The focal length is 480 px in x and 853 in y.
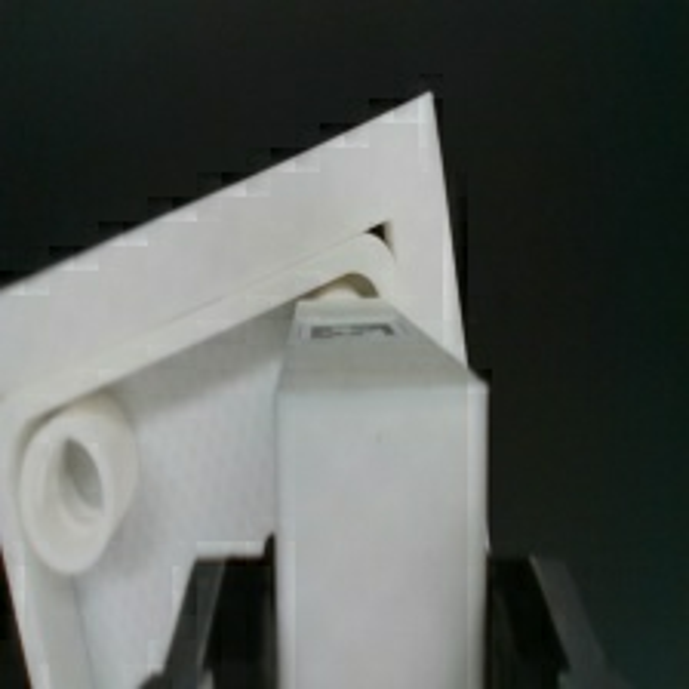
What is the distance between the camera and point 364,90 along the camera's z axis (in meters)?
0.196

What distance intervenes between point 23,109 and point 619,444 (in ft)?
0.852

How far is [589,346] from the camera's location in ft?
0.692

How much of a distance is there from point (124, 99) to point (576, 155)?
183mm

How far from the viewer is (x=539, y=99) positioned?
200 mm

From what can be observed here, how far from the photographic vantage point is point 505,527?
0.217 m

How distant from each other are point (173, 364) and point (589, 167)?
0.584 feet

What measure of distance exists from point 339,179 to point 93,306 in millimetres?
90

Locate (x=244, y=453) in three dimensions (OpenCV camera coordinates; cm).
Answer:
(-4.4, 2.7, 20.5)

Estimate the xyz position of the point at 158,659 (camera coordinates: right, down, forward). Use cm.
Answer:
(-8.2, 7.8, 21.0)

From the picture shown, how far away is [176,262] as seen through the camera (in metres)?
0.171

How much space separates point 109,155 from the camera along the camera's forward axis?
19.3cm

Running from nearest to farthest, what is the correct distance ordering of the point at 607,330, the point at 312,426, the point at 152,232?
the point at 312,426 < the point at 152,232 < the point at 607,330

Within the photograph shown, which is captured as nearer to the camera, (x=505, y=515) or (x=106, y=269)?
(x=106, y=269)

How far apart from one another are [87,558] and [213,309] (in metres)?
0.070

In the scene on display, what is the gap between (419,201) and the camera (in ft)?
0.570

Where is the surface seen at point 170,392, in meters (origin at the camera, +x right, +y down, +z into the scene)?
(-0.073, 0.012, 0.200)

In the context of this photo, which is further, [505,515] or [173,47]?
[505,515]

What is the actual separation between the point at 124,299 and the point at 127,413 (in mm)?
39

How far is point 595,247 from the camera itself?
207 millimetres

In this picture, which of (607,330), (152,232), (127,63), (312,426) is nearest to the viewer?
(312,426)

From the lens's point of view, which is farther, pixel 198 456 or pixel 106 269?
pixel 198 456

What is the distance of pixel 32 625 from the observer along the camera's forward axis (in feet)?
0.591
